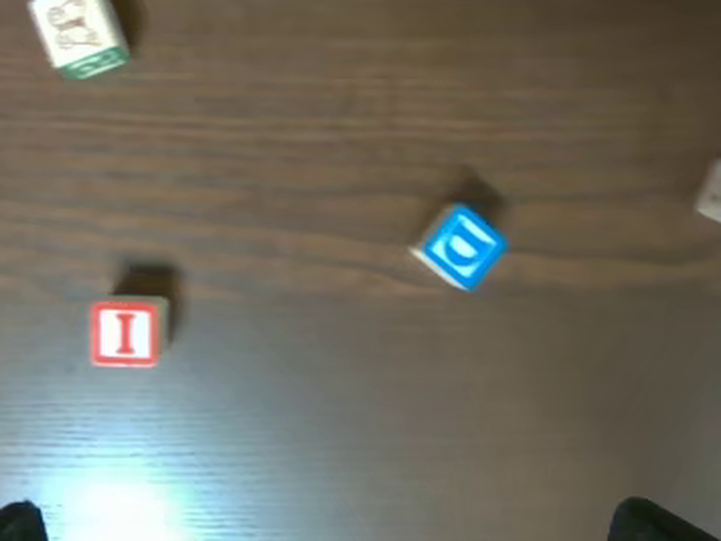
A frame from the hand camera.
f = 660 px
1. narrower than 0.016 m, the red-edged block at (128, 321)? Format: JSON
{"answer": false}
